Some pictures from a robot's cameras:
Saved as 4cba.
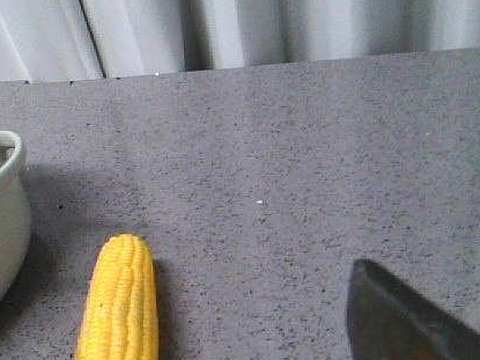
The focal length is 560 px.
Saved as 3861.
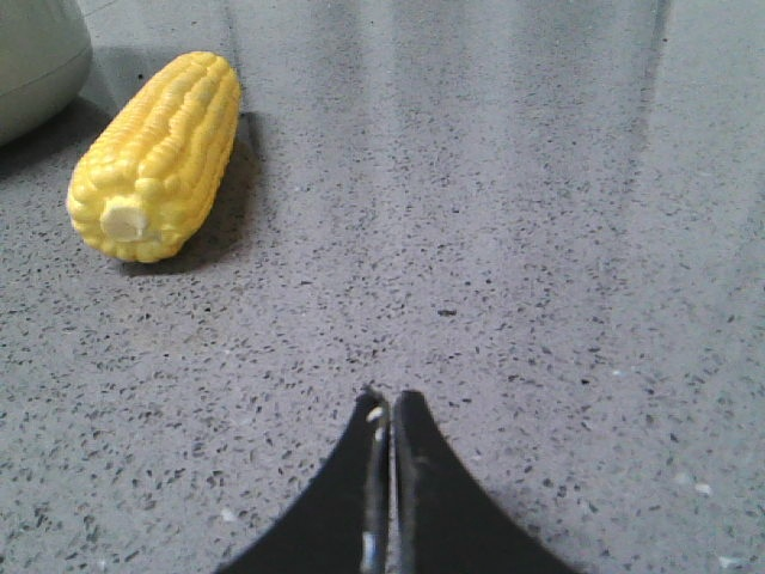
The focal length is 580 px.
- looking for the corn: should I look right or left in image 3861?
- Left
